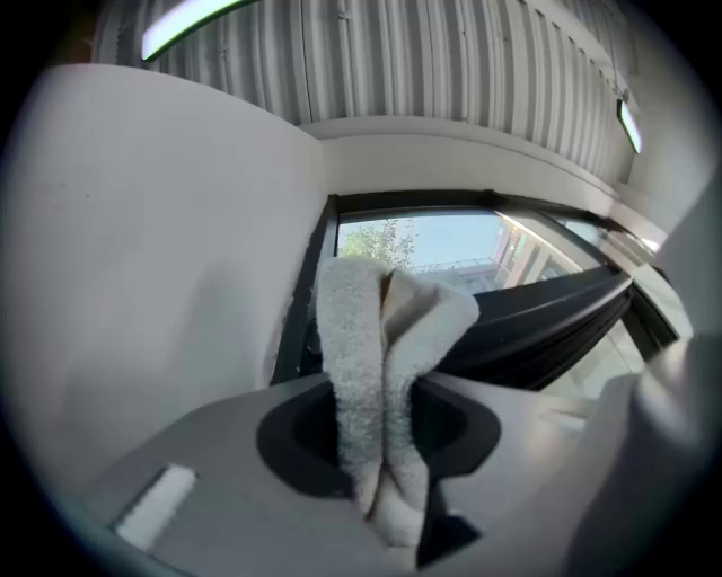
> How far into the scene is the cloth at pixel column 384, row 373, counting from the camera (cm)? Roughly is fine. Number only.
8
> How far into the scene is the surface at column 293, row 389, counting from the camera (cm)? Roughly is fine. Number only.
7
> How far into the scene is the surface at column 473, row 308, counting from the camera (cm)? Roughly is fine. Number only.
10
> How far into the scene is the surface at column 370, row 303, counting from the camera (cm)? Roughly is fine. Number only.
9
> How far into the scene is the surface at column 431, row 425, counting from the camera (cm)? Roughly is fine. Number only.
7
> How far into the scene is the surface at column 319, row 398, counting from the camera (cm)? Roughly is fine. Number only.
7
